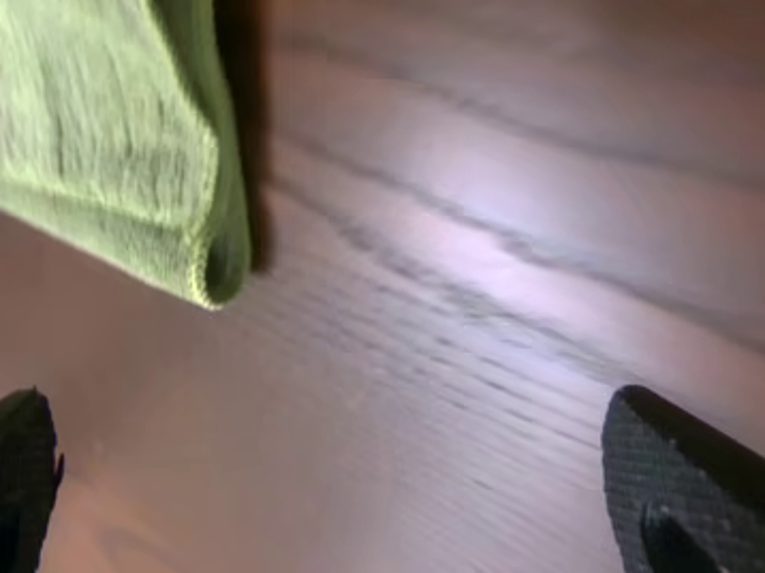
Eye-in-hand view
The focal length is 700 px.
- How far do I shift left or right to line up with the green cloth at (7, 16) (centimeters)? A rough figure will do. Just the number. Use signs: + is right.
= -9
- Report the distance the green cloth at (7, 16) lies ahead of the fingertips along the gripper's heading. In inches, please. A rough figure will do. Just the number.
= 5
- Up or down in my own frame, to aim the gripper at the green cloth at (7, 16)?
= up
